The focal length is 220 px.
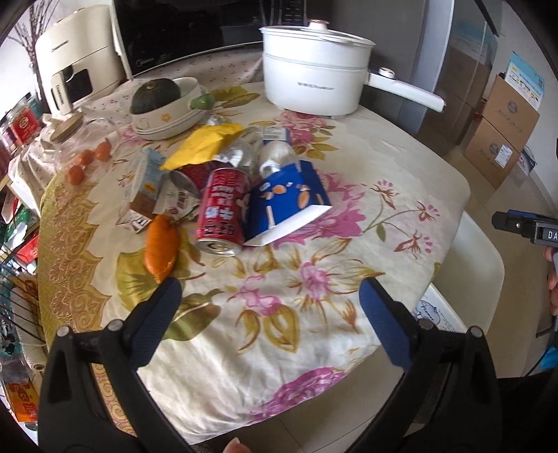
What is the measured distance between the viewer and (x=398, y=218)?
248 mm

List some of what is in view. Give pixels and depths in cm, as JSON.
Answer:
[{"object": "white pot", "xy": [314, 84], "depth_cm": 32.2}, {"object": "red can", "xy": [221, 213], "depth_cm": 20.1}, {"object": "dark squash", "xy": [164, 102], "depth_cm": 31.2}, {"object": "small box", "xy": [146, 181], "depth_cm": 24.1}, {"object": "orange wrapper", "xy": [161, 248], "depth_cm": 20.5}, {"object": "yellow wrapper", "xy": [202, 147], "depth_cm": 18.2}]

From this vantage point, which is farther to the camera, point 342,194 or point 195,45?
point 195,45

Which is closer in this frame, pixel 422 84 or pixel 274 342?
pixel 274 342

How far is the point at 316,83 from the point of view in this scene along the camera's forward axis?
0.319 m

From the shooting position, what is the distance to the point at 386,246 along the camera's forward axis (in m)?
0.226

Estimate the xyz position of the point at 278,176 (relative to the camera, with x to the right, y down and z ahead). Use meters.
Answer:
(0.010, -0.048, 0.238)

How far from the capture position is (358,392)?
0.350m

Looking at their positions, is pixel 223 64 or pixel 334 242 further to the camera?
pixel 223 64

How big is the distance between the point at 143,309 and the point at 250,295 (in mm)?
139

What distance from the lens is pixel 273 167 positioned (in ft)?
0.796

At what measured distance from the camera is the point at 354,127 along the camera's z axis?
37.7 cm

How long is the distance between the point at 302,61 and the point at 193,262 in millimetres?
353

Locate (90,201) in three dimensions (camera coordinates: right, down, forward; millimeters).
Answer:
(-313, -31, 277)

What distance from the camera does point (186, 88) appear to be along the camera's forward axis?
356 mm

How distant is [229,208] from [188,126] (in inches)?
9.89

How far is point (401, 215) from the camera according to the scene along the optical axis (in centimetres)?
25.1

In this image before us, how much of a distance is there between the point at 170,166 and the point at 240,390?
0.246 m
